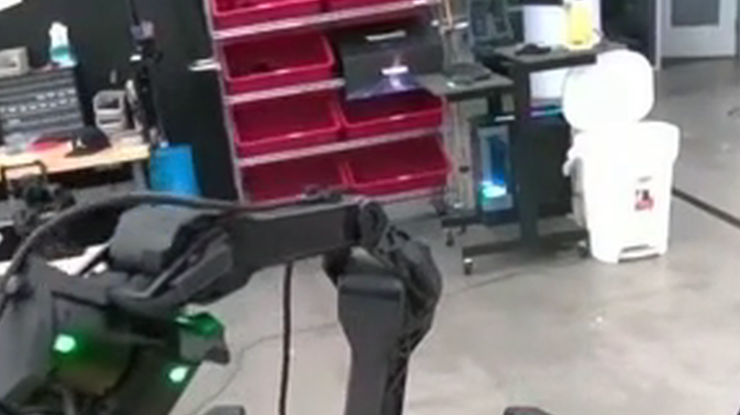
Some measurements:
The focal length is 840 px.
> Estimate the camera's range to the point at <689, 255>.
Around 4.15 m.
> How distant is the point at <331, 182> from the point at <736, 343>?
About 2.30 m.
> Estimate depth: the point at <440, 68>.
Depth: 4.64 m.
